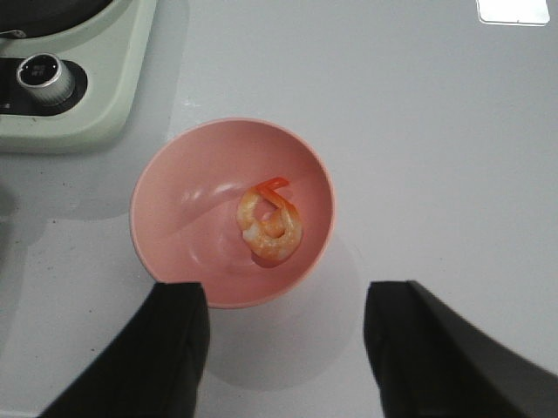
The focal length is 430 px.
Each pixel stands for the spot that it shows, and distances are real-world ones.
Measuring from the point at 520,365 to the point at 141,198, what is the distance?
254 mm

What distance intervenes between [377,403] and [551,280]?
0.158 meters

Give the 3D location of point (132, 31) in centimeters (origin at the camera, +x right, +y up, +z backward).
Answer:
(-11.5, 13.4, -34.6)

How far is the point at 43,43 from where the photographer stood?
34.1cm

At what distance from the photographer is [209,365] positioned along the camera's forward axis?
29.9cm

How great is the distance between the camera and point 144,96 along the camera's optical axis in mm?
393

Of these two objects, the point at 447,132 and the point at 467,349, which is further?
the point at 447,132

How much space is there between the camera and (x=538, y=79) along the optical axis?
15.44 inches

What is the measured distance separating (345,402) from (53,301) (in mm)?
221

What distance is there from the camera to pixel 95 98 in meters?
0.320

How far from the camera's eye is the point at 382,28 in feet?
1.380

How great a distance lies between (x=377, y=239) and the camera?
0.333 m

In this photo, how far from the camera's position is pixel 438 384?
79 mm

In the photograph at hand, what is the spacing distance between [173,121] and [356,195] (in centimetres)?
17.3

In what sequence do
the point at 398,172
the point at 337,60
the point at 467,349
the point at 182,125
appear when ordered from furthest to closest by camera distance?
1. the point at 337,60
2. the point at 182,125
3. the point at 398,172
4. the point at 467,349

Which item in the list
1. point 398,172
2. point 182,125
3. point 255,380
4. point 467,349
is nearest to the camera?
point 467,349

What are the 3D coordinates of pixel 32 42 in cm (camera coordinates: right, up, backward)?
(-19.2, 12.4, -34.1)

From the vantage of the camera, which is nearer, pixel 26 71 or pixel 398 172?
pixel 26 71

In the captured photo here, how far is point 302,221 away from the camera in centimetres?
31.8

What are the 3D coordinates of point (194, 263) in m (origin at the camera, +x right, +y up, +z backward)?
(-0.059, -0.047, -0.312)

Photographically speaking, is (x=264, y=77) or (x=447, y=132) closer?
(x=447, y=132)

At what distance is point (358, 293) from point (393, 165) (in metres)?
0.112

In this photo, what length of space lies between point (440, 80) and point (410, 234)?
155 mm
